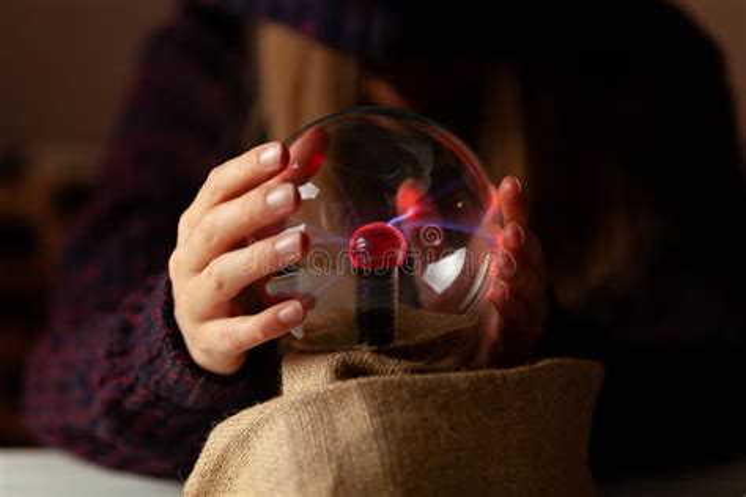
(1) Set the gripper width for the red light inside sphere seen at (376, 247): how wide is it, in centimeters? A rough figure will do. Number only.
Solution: 3
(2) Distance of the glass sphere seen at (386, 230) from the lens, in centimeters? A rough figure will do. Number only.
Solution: 92
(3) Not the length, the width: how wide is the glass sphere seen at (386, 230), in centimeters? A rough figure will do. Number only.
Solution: 15
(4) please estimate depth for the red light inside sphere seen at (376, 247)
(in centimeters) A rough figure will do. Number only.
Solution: 91
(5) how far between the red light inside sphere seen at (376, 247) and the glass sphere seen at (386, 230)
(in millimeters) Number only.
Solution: 15
